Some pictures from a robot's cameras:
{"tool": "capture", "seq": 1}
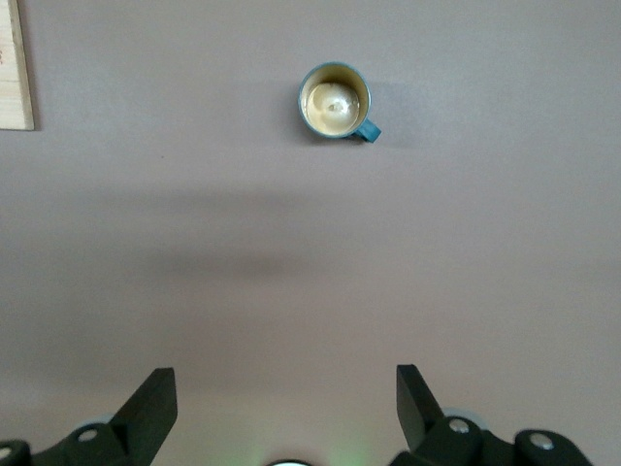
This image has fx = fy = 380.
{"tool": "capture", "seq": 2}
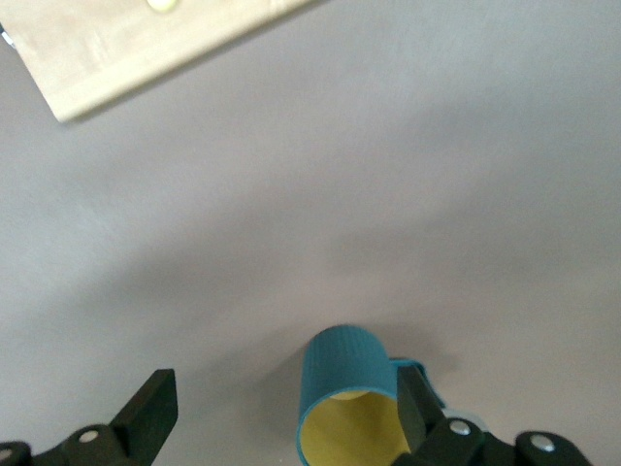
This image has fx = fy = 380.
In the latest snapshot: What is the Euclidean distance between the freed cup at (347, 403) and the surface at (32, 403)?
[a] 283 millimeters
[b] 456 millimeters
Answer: [a]
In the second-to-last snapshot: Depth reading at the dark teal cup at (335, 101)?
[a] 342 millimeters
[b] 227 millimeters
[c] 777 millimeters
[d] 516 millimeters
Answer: [d]
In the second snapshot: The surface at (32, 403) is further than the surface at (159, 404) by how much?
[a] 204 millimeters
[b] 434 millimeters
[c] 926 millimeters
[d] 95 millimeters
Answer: [a]
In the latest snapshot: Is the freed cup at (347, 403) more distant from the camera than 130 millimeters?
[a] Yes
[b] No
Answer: [a]
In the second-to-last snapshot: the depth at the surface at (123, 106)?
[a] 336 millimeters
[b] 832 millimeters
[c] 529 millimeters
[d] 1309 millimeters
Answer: [c]
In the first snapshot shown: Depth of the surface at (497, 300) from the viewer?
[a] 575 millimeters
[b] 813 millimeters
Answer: [a]
